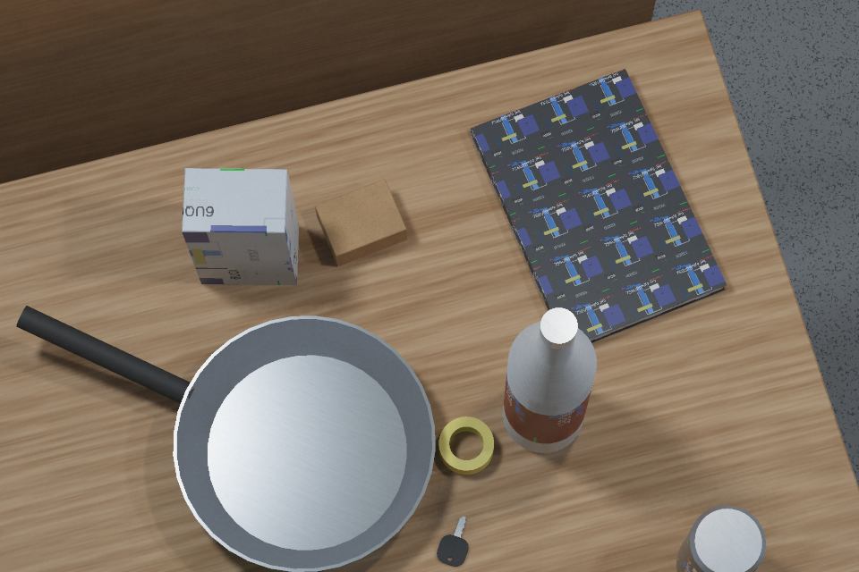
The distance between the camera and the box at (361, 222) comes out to 2.04 metres.
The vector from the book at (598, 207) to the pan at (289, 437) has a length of 0.37 metres.
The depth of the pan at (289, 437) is 2.01 metres.
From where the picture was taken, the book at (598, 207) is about 2.06 metres away.
